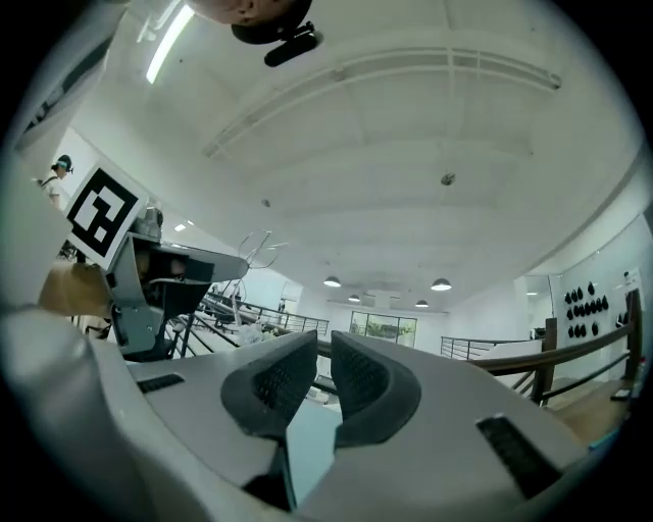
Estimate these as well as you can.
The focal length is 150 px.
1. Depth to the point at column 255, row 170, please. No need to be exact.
2.83 meters or so.
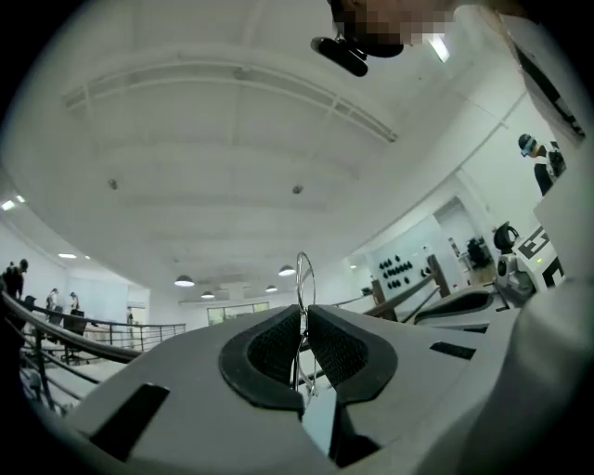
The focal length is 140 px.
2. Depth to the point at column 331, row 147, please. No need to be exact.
2.37 meters or so.
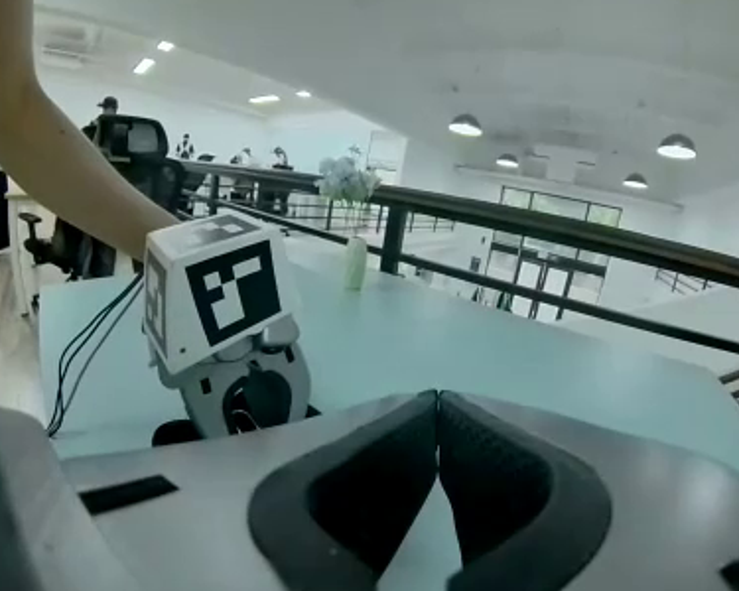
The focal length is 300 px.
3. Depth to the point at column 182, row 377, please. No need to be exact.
0.19 meters or so.
